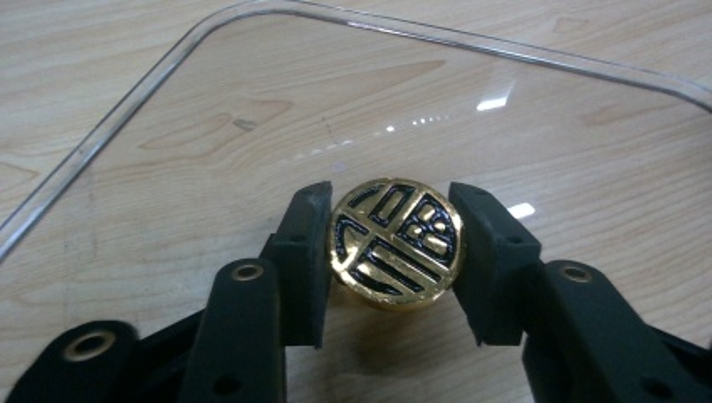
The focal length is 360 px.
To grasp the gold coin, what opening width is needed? Approximately 3.1 cm.
